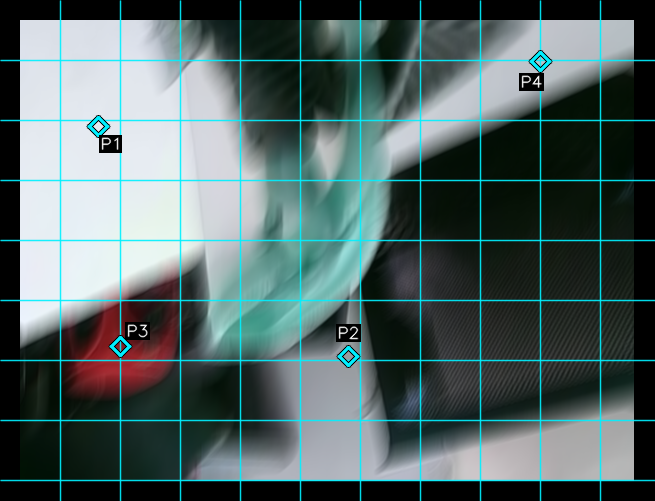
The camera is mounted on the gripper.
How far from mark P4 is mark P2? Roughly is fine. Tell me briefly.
The real-world distance between mark P2 and mark P4 is approximately 222 cm.
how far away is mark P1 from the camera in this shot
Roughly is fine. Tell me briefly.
The depth of mark P1 is 34 cm.
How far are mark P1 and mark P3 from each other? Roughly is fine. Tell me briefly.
The vector from mark P1 to mark P3 has a length of 166 cm.
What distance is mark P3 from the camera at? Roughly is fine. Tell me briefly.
Looking through the camera, mark P3 is about 185 cm away.
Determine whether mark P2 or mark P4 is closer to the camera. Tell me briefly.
Comparing mark P2 with mark P4, the nearer to the camera is mark P4.
